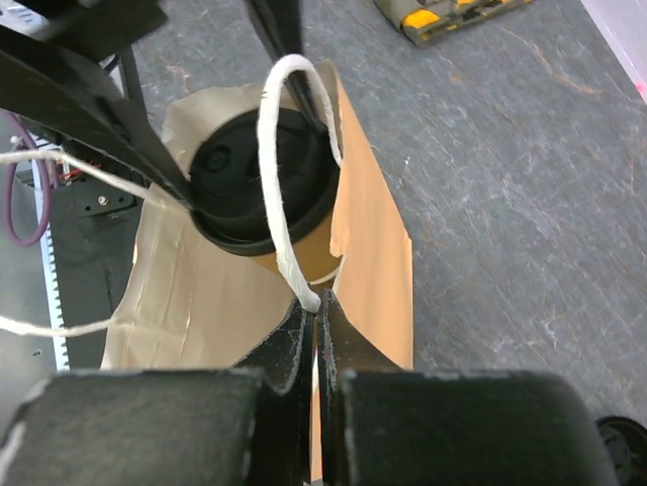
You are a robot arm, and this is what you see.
| the spot at (26,71)-the spot at (354,107) closer to camera | The spot at (26,71) |
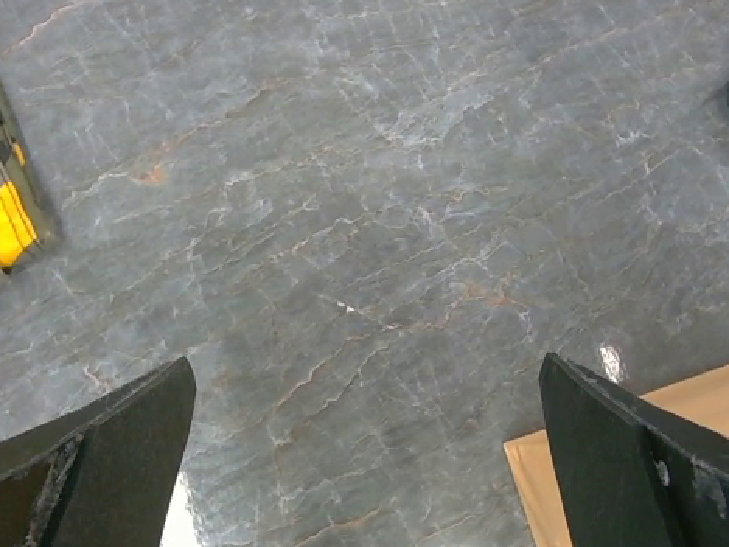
| the spot at (606,504)-the spot at (526,337) closer to camera | The spot at (606,504) |
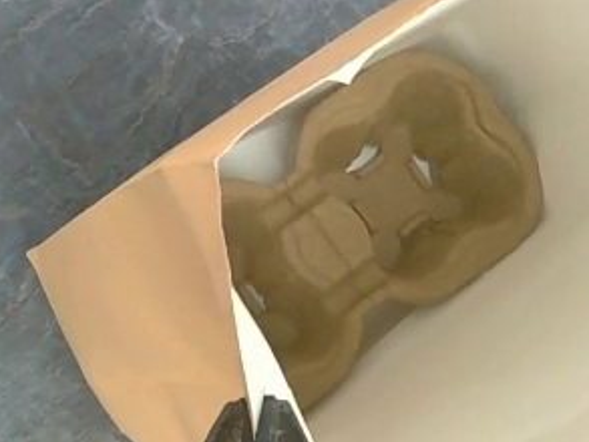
| the spot at (246,344)-the spot at (37,358) closer to camera | The spot at (246,344) |
